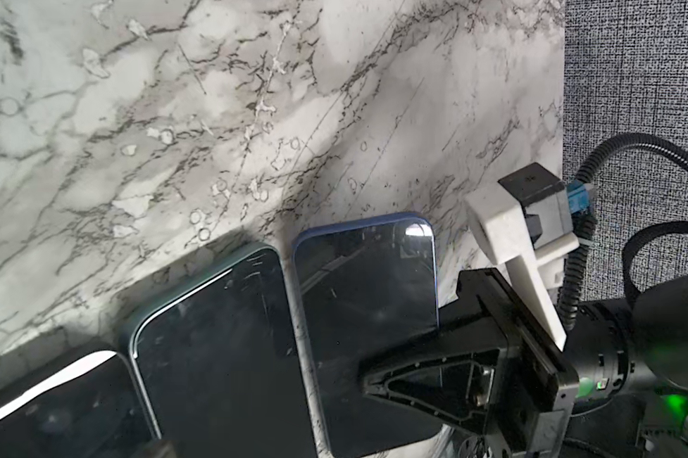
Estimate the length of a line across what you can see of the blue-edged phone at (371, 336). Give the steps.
True size ≈ 6.9 cm
Edges: (309, 347), (436, 325)
Size in the image = √((436 - 309)² + (347 - 325)²) = 129 px
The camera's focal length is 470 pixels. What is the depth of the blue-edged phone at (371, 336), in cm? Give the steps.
Depth = focal length × true size / size in the image = 470 × 6.9 / 129 = 25.1 cm
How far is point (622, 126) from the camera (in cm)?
65.2
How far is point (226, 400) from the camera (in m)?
0.204
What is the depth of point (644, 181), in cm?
66.3
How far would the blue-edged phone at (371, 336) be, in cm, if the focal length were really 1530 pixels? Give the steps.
Depth = focal length × true size / size in the image = 1530 × 6.9 / 129 = 81.8 cm
